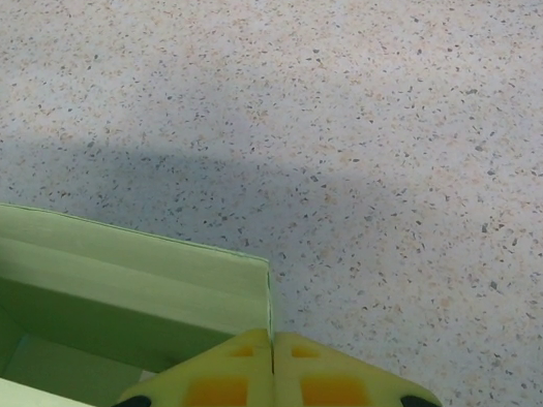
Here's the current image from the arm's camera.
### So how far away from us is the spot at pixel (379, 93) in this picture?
It's about 27.0 centimetres away.

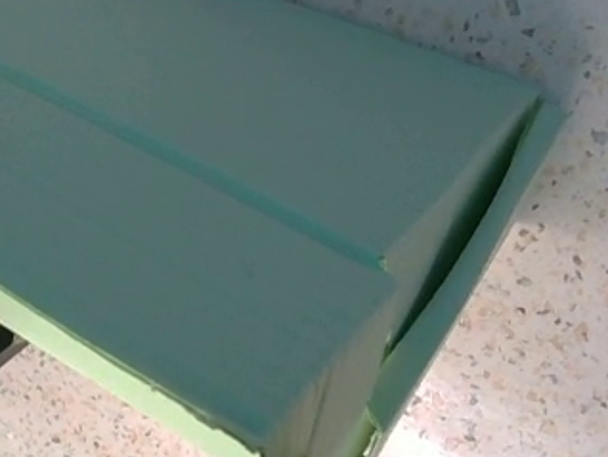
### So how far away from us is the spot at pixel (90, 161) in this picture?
It's about 10.4 centimetres away.

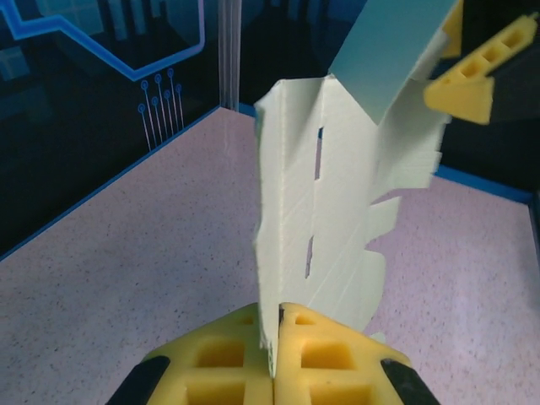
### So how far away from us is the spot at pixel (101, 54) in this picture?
It's about 50.5 centimetres away.

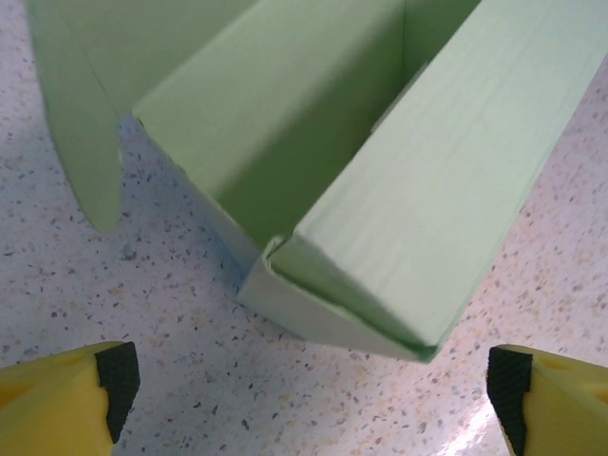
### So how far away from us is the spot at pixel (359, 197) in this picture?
It's about 7.7 centimetres away.

